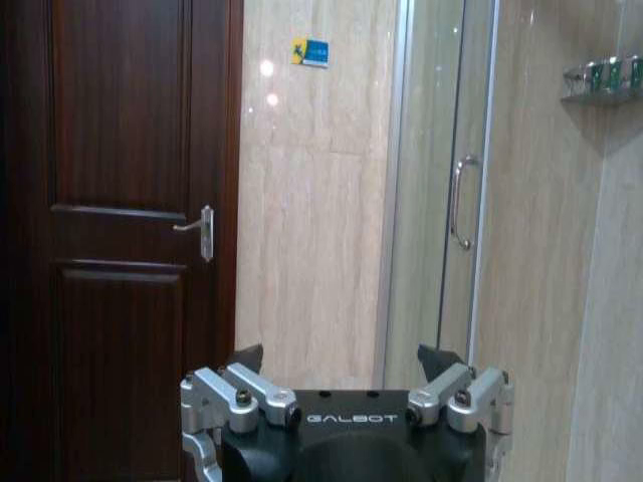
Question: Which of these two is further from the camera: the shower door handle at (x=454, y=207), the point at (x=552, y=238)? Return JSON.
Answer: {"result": "point at (x=552, y=238)"}

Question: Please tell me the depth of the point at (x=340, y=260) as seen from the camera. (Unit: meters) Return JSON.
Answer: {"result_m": 1.193}

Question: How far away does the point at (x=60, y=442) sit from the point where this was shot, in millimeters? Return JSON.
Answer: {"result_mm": 1187}

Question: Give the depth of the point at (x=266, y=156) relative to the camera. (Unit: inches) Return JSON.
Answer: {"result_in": 44.1}

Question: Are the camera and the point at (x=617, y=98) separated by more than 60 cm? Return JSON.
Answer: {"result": true}

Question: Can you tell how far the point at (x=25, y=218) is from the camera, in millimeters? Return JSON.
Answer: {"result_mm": 1101}

